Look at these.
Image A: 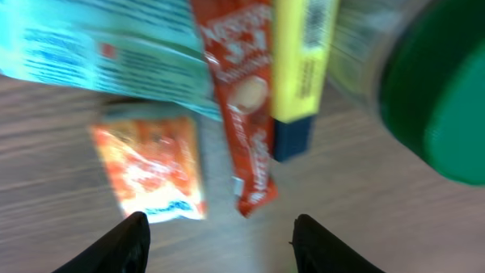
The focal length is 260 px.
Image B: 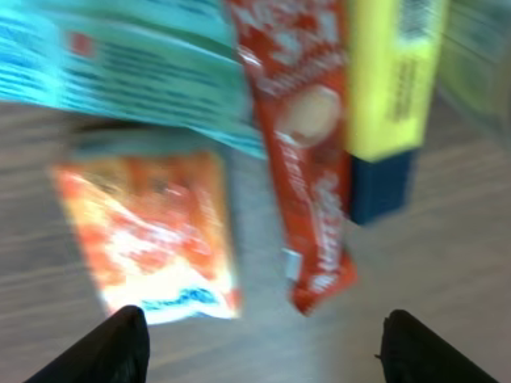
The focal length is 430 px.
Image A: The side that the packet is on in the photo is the left.
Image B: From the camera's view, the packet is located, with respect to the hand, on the left.
